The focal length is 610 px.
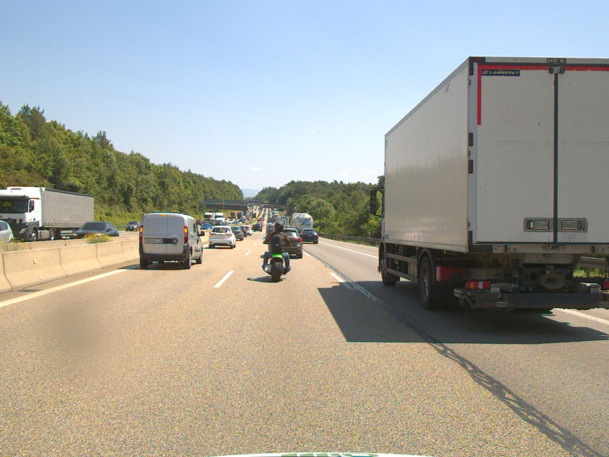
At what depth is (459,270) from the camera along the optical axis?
34.6 feet

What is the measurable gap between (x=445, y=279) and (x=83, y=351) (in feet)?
20.0

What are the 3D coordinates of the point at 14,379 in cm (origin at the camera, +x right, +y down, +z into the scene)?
(-291, 144, 615)

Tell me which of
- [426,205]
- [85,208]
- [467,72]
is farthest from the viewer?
[85,208]

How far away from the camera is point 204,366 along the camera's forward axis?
6.81 meters

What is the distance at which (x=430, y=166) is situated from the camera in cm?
1149

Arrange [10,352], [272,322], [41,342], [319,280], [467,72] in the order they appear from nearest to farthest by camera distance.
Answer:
[10,352]
[41,342]
[467,72]
[272,322]
[319,280]

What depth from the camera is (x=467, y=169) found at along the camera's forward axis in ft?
30.5

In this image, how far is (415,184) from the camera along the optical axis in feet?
42.5

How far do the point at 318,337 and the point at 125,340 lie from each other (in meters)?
2.62

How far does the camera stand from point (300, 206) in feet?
259

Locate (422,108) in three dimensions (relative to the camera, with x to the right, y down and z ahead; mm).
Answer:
(2338, -2255, 12180)

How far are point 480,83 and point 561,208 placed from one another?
78.8 inches

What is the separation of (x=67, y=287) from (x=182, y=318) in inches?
234

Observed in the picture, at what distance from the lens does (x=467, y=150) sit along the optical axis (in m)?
9.25

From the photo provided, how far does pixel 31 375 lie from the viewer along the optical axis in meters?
6.28

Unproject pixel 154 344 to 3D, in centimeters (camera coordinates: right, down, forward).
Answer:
(-195, 144, 797)

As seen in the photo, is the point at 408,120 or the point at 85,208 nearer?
the point at 408,120

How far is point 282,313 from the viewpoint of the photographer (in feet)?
36.3

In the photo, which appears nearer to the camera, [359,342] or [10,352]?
[10,352]

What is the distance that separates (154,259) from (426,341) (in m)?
13.7

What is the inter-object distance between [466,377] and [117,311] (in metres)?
6.66

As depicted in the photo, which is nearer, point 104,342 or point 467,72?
point 104,342
